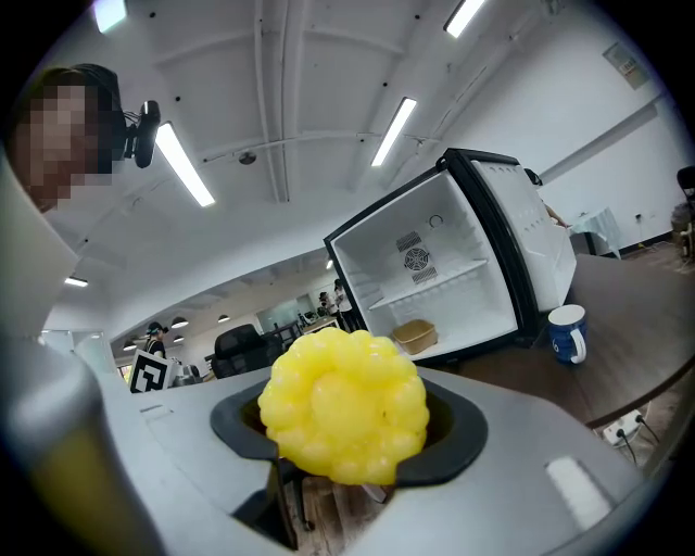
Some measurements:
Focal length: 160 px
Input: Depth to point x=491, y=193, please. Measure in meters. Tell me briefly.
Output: About 0.26 m.
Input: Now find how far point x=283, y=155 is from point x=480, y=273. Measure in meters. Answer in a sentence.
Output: That's roughly 2.87 m.
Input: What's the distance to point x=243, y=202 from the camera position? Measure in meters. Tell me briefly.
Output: Estimated at 2.70 m.
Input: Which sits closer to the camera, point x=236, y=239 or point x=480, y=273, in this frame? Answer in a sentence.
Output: The closer one is point x=480, y=273.
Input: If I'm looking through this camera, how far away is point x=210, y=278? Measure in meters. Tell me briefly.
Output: Around 2.46 m.
